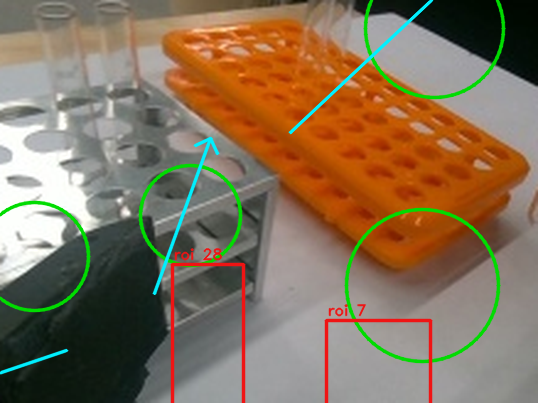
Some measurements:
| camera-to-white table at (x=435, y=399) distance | 23cm |
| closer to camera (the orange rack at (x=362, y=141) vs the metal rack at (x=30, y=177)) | The metal rack |
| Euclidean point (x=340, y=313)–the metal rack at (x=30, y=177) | 15cm |
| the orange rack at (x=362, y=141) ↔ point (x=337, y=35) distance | 7cm |
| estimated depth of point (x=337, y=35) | 32cm |
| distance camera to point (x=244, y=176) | 23cm |
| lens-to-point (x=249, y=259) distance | 26cm |
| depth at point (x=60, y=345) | 7cm |
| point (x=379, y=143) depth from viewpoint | 32cm |
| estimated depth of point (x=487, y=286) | 29cm |
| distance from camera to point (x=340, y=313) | 27cm |
